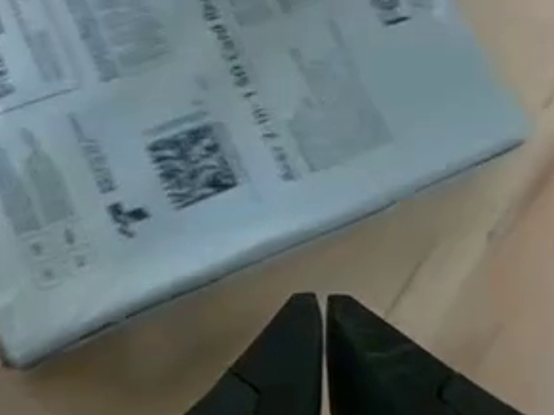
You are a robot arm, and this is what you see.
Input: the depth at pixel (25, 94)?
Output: 12.1 centimeters
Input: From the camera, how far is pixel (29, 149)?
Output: 11.9 centimeters
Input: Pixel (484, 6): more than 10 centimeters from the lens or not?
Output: Yes
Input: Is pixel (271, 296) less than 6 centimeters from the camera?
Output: No
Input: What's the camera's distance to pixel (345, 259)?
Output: 13.5 centimeters
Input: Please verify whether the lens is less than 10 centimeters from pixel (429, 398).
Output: Yes
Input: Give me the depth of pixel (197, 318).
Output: 12.1 centimeters
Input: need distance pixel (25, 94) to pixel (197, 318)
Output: 5.6 centimeters
